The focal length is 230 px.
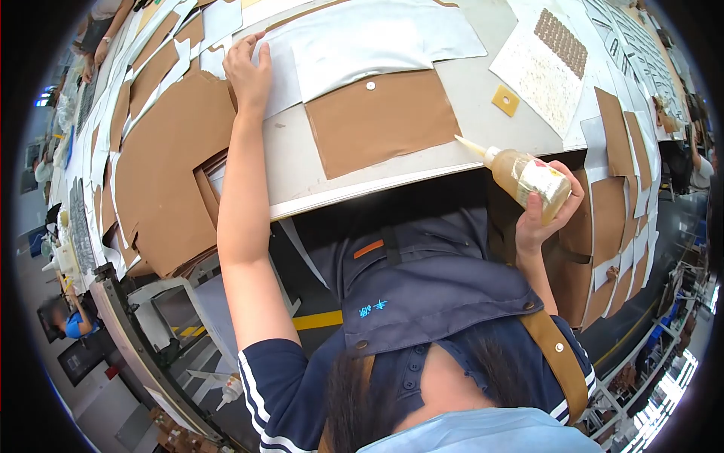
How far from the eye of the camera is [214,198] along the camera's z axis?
0.31m

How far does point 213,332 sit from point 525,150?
862 mm

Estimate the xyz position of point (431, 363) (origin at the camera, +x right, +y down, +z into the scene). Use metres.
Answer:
(0.062, 0.149, 0.212)

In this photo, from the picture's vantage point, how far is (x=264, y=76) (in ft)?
0.83

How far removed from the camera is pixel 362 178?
0.32 metres

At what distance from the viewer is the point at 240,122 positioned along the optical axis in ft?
0.86

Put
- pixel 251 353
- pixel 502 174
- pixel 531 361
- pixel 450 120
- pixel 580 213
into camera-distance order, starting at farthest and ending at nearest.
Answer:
1. pixel 580 213
2. pixel 450 120
3. pixel 502 174
4. pixel 251 353
5. pixel 531 361

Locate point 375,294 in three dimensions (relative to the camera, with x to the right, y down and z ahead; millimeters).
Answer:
(3, 93, 302)

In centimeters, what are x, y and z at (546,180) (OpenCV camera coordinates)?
(18.7, -4.8, 19.6)

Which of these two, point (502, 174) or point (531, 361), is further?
point (502, 174)

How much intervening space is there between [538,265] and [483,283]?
12.0cm

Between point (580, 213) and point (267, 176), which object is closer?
point (267, 176)

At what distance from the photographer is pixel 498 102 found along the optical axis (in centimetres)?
28.8

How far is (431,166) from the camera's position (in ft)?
1.02

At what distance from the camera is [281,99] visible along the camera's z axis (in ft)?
0.98

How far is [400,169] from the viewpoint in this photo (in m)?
0.31

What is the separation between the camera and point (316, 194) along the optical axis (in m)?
0.32

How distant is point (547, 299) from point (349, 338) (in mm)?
347

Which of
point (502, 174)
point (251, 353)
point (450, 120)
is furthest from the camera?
point (450, 120)

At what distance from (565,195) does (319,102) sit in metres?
0.34

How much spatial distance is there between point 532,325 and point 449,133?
0.905ft

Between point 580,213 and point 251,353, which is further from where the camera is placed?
point 580,213

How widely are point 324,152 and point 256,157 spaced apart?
0.325ft
